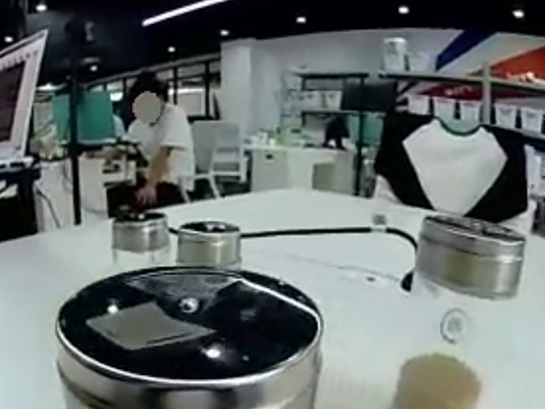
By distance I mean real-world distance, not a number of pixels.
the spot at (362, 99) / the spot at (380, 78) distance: 159.3 cm.
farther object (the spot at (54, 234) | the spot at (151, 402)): The spot at (54, 234).
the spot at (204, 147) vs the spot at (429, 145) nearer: The spot at (429, 145).
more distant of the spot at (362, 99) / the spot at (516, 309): The spot at (362, 99).
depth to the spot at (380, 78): 517.7 cm.
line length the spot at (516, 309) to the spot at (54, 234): 65.9 cm.
